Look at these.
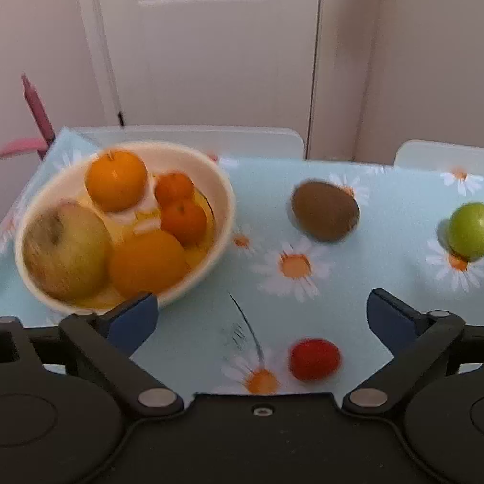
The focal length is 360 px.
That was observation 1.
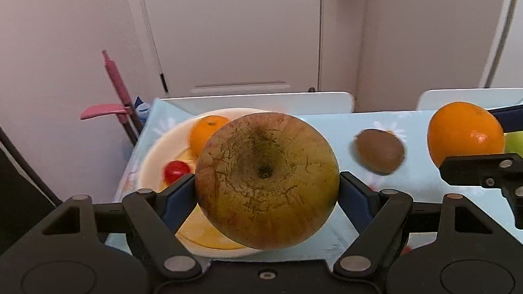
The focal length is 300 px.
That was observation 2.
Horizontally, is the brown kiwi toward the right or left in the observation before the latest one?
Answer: right
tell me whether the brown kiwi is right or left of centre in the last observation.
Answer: right
